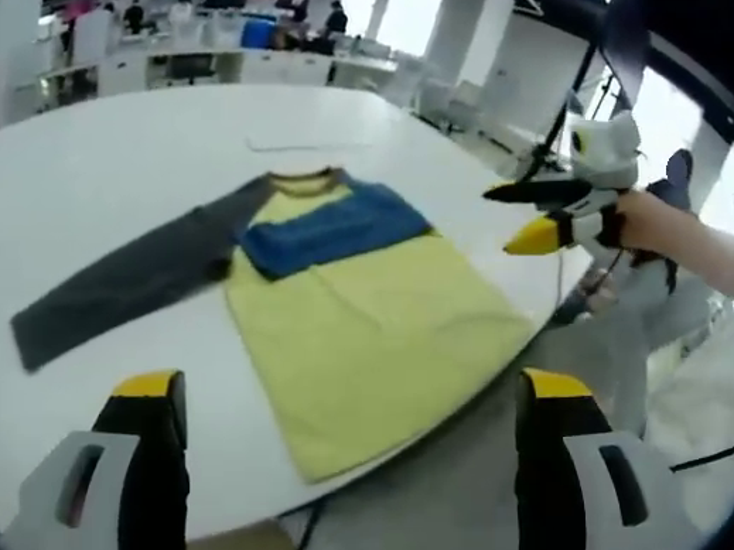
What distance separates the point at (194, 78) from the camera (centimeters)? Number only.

226.2

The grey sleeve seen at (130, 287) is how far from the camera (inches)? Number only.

10.3

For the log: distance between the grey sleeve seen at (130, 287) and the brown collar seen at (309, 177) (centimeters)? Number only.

35.9

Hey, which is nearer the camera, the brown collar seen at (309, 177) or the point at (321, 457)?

point at (321, 457)

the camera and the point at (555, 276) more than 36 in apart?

no

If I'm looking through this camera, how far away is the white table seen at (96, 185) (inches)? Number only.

13.4

